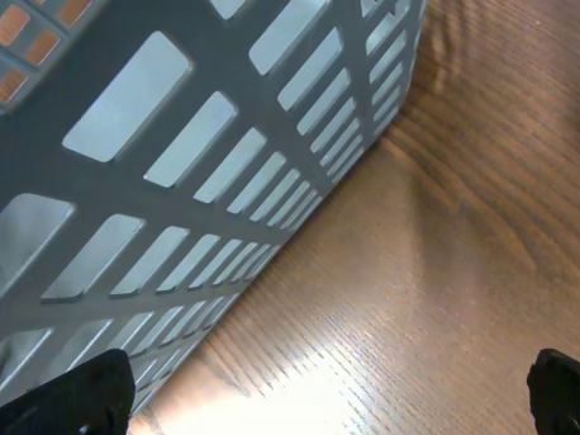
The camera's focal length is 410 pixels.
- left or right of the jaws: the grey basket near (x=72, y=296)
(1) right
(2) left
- 2
